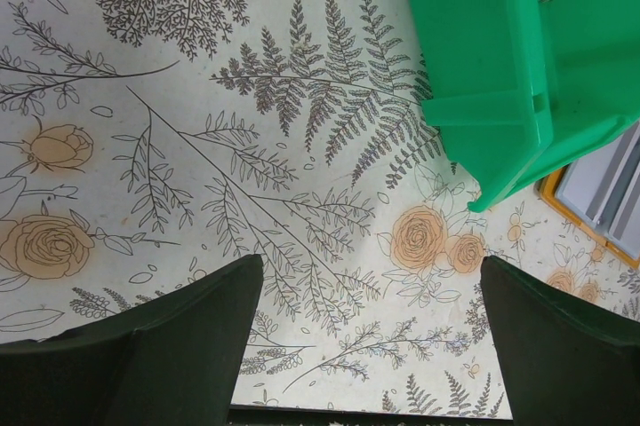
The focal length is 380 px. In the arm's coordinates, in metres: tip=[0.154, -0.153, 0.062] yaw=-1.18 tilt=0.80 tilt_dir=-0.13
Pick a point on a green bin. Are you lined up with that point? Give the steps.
Green bin: at (516, 126)
Spot straight below the gripper: (322, 233)
Gap right in the image ~ 0.061 m
Gap up in the image ~ 0.054 m
Image right, in the arm's axes = (cos(yaw), sin(yaw)) = (cos(-1.18), sin(-1.18)) = (0.381, -0.925)
Image up, in the arm's axes = (-sin(yaw), cos(yaw)) = (0.925, 0.381)
Move = gap right * image right + gap up * image up = 0.061 * (0.381, -0.925) + 0.054 * (0.925, 0.381) = (0.073, -0.036) m
Goal = tip + move = (0.154, -0.153) + (0.073, -0.036) = (0.227, -0.189) m
Distance to move = sqrt(0.073**2 + (-0.036)**2) = 0.081 m
Lined up (within 0.02 m)? 0.081 >= 0.02, so no
